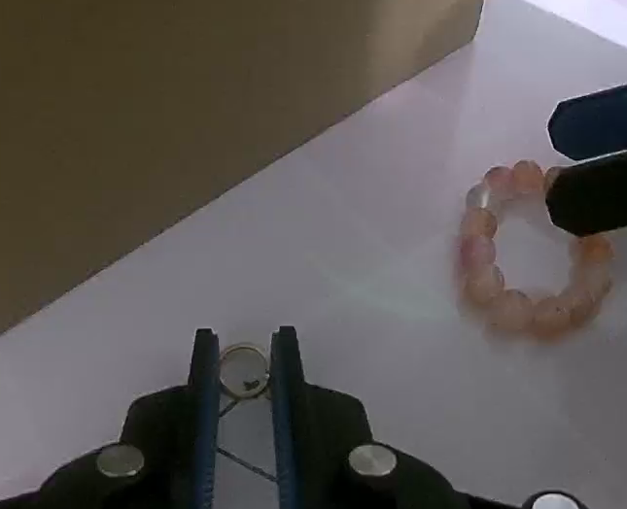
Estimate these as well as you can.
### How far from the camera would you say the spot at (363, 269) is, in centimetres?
~15.3 cm

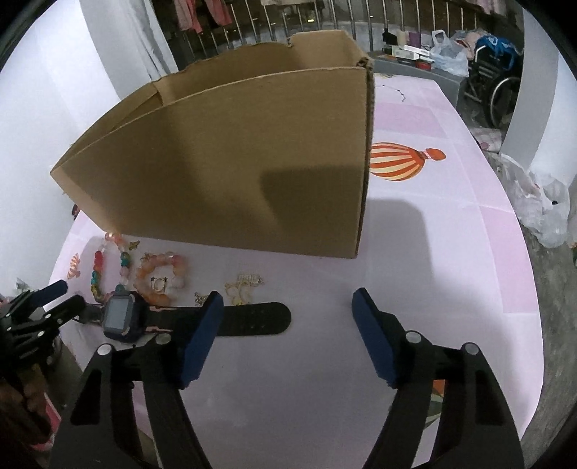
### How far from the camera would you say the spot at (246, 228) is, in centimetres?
~13.7 cm

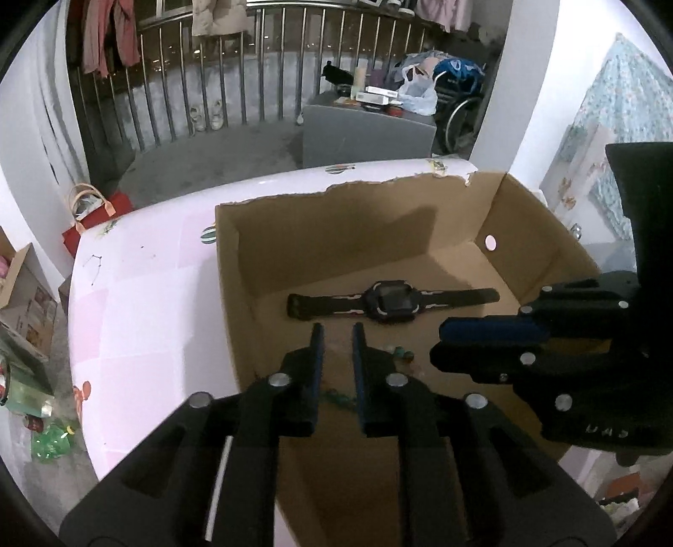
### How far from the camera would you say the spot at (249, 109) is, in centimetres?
~162.8 cm

